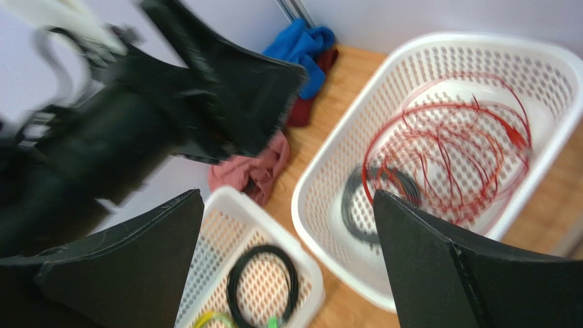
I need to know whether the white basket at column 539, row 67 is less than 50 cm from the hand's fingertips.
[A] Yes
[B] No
A

